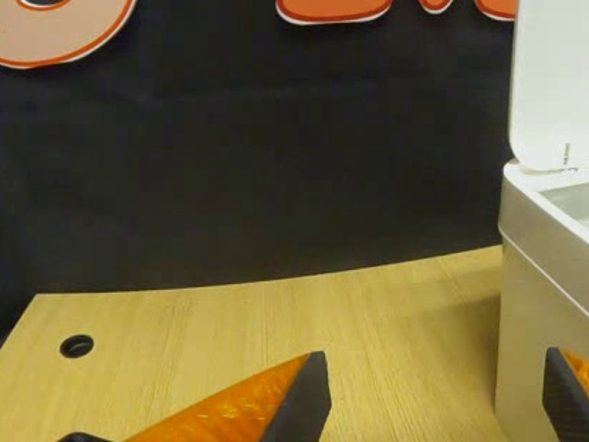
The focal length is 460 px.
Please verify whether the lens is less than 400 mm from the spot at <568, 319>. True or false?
true
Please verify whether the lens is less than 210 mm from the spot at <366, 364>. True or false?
false
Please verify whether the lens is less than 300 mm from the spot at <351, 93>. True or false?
false
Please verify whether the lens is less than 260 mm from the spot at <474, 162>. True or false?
false
